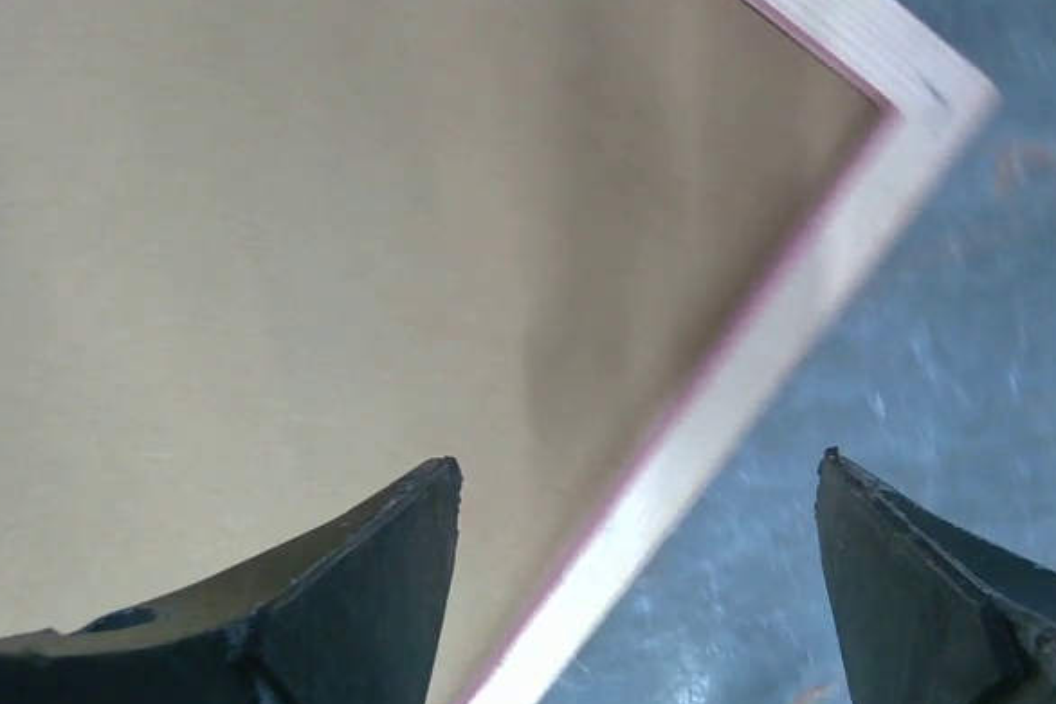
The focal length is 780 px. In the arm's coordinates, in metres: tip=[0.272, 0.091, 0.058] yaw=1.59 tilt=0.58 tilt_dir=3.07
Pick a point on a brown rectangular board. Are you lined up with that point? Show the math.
Brown rectangular board: at (348, 213)
Going straight down, the gripper lands at: (627, 389)
Gap right in the picture ≈ -0.064 m
Gap up in the picture ≈ 0.045 m
Picture right, in the arm's axes = (cos(yaw), sin(yaw)) = (cos(1.59), sin(1.59)) = (-0.019, 1.000)
Picture up, in the arm's axes = (-sin(yaw), cos(yaw)) = (-1.000, -0.019)
Move = gap right × picture right + gap up × picture up = -0.064 × (-0.019, 1.000) + 0.045 × (-1.000, -0.019) = (-0.044, -0.065) m
New position = tip + move = (0.272, 0.091) + (-0.044, -0.065) = (0.228, 0.026) m
Length of the move = √((-0.044)² + (-0.065)²) = 0.078 m
Lined up (within 0.02 m)? 0.078 ≥ 0.02, so no
